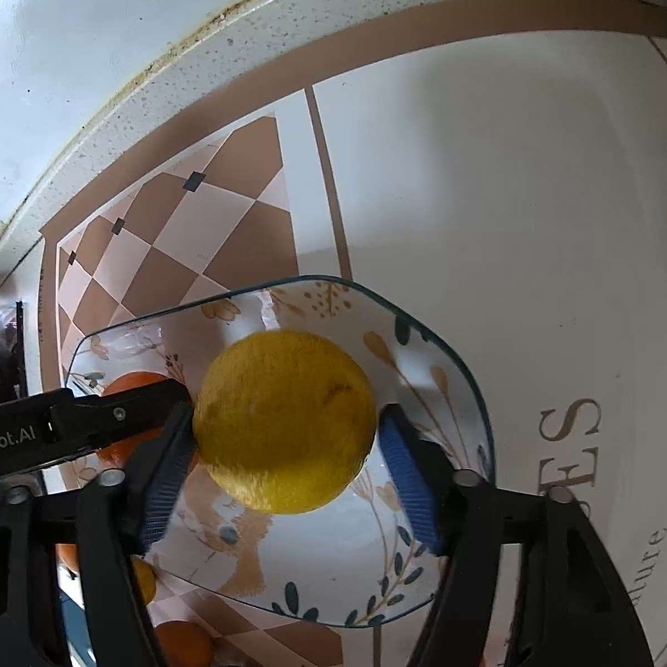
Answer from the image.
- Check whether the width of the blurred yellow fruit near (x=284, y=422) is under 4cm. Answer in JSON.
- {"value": false}
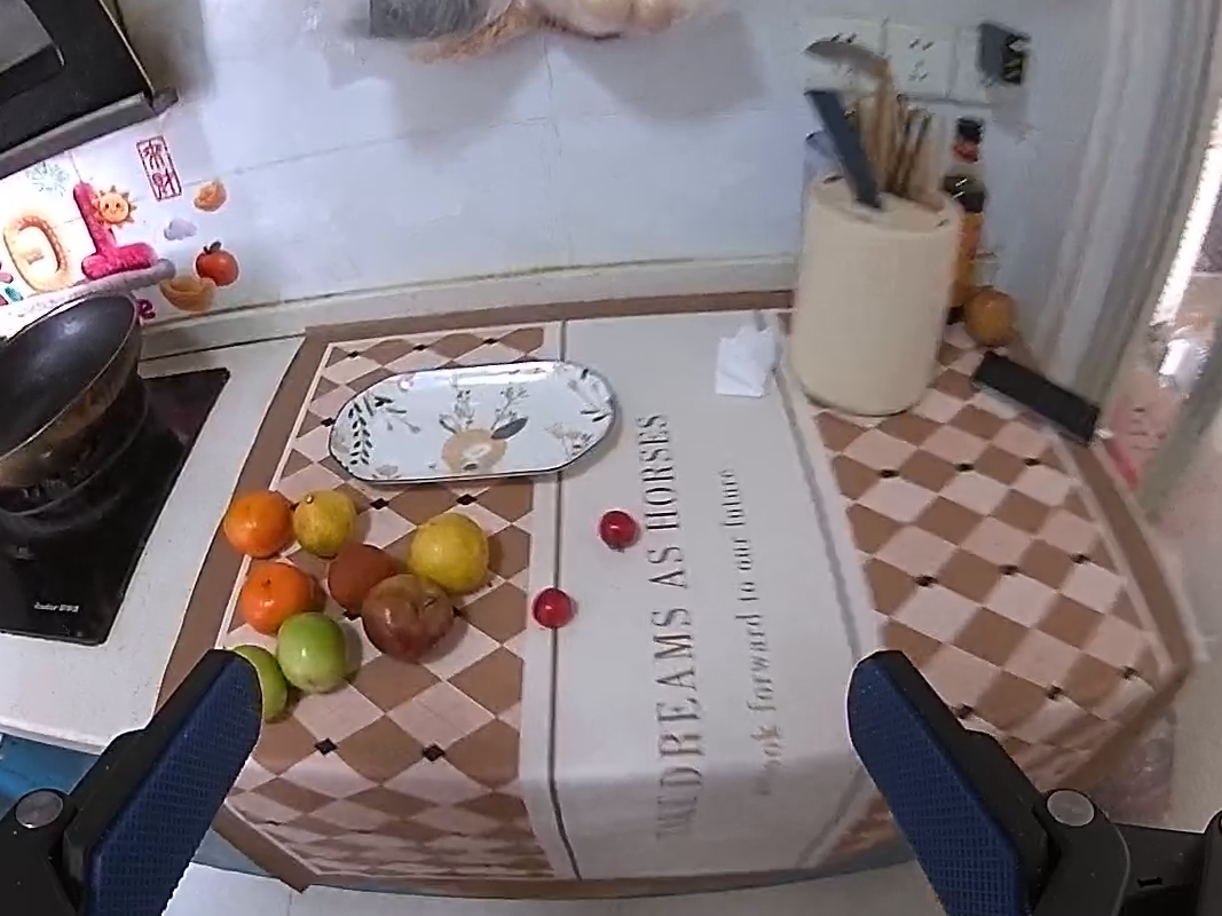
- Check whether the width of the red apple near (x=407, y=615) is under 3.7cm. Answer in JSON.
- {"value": false}
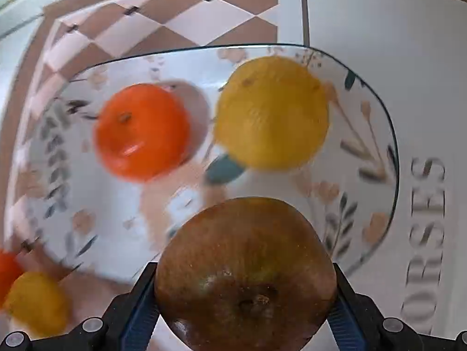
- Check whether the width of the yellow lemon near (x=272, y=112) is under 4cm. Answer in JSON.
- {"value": false}
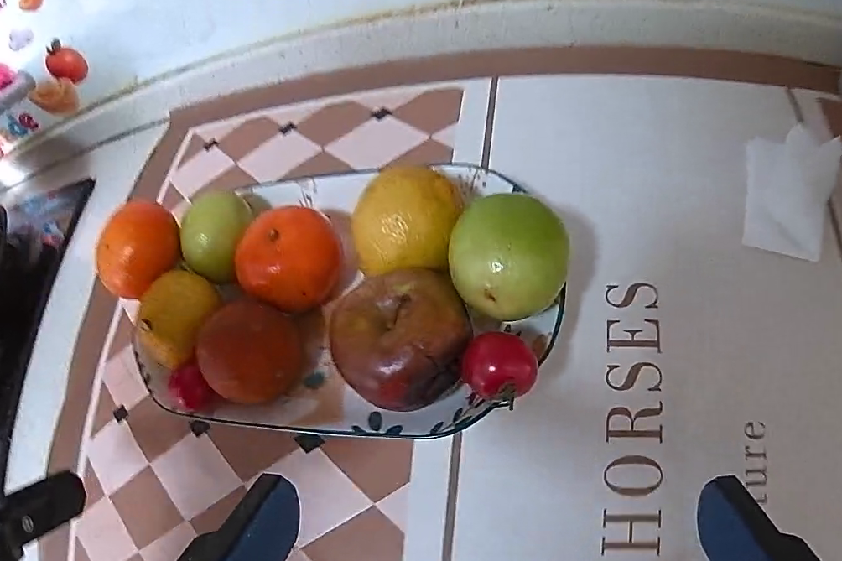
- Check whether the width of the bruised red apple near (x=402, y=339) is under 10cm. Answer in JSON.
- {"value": true}
